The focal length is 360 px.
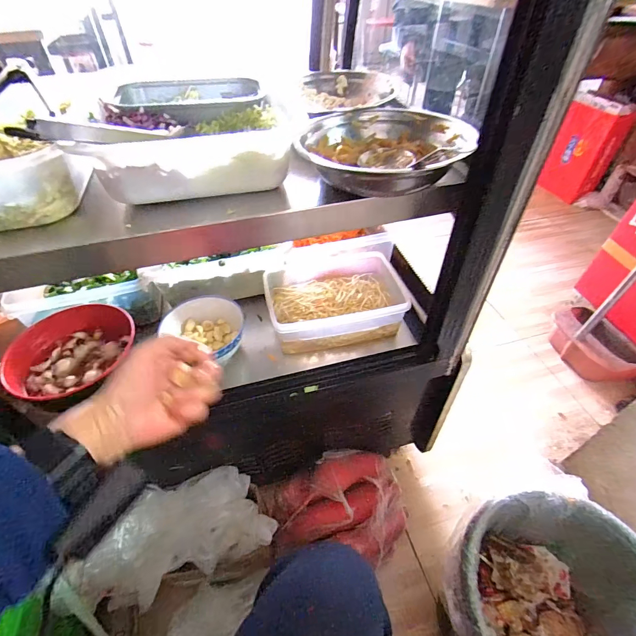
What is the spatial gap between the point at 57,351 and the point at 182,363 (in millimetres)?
315

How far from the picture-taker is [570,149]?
1.631m

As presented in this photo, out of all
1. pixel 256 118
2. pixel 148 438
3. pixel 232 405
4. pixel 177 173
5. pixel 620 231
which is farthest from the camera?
pixel 620 231

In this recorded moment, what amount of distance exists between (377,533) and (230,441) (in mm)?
319

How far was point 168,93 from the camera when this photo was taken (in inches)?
21.68

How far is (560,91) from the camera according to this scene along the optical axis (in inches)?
11.81

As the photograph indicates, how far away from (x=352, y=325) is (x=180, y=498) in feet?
1.407

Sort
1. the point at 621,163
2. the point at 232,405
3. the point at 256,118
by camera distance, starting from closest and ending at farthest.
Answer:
the point at 256,118 → the point at 232,405 → the point at 621,163

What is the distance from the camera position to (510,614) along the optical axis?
23.57 inches

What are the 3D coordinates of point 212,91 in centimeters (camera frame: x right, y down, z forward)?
(-16.5, -35.3, 56.3)

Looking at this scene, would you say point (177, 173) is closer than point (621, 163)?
Yes

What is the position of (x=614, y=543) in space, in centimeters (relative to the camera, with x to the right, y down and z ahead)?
(41.9, 31.8, 50.9)

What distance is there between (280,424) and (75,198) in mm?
502

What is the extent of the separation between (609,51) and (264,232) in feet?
6.104

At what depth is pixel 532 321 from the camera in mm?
1131

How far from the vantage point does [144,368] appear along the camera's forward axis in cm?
32.8

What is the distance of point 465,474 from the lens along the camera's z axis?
1.324m

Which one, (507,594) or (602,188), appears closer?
(507,594)

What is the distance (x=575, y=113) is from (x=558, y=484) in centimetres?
150.3

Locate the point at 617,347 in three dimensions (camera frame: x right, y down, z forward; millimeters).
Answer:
(906, 89, 1092)

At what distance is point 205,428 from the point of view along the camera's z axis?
67.3cm

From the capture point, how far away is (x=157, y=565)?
58.9 centimetres
